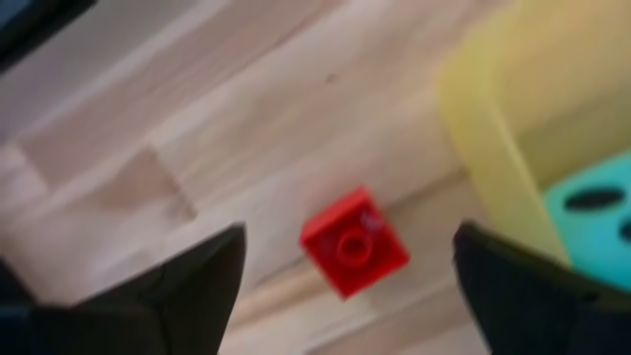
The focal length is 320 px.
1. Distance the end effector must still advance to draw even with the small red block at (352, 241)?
1.5cm
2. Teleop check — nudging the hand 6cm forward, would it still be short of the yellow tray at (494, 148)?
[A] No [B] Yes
A
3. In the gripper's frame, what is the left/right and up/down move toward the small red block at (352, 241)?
0.3cm right, 1.1cm down
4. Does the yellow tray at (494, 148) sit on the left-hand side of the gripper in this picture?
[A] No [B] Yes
A
